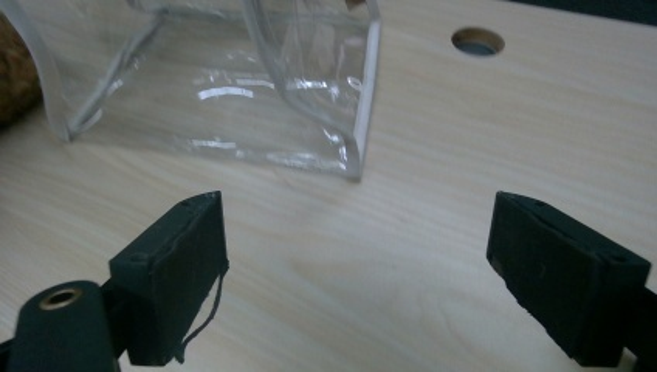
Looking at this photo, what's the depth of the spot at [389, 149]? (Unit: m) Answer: 0.252 m
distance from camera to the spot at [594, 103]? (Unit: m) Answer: 0.271 m
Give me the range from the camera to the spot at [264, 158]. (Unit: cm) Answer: 25.2 cm
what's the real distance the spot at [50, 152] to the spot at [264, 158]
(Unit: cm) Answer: 17.4 cm
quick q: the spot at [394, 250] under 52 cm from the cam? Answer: yes
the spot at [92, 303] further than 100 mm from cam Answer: no
